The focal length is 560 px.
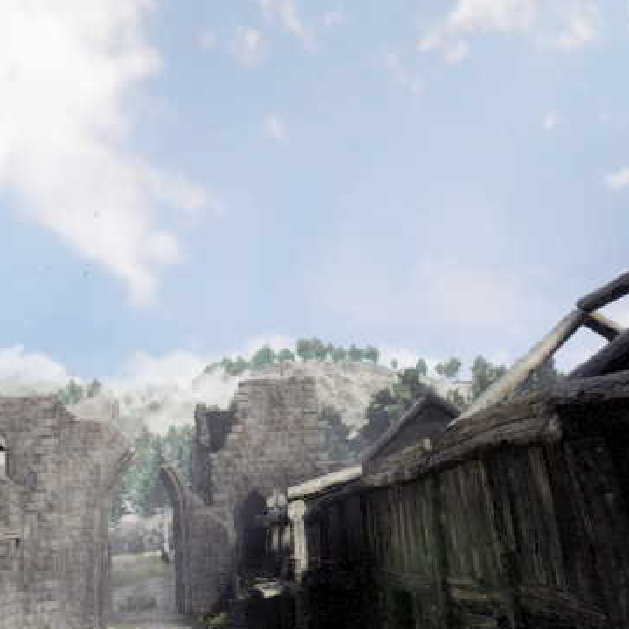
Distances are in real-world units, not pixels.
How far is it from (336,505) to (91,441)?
13213 mm

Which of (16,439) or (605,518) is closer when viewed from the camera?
(605,518)

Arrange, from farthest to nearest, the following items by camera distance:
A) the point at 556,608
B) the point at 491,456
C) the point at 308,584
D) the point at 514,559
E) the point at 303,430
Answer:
1. the point at 303,430
2. the point at 308,584
3. the point at 491,456
4. the point at 514,559
5. the point at 556,608

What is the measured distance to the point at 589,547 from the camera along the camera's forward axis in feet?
24.6

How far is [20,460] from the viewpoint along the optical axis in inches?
949

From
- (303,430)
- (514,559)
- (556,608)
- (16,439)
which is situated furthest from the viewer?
(303,430)

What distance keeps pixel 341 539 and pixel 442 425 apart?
7.15 metres

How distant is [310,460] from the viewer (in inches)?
1118

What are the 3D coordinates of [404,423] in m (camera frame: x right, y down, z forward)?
(3.54, 4.48, 22.39)

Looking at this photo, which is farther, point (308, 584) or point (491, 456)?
point (308, 584)

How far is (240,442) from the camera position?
27.7 m

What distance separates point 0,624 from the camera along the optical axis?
18.5 meters

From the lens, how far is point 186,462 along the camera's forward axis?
7595 cm

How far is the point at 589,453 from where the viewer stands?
765cm

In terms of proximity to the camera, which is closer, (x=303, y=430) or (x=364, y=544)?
(x=364, y=544)

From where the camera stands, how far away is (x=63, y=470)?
24644mm

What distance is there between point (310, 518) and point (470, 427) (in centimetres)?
1343

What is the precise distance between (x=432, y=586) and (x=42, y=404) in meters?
20.6

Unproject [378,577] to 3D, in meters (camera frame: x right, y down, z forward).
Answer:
(1.72, 7.26, 14.90)

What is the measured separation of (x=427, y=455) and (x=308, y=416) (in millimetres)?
17212

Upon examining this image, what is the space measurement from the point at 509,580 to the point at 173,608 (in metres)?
20.9

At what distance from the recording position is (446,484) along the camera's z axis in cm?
1154

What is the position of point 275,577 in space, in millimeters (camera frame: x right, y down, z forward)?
(-1338, 8813, 17864)
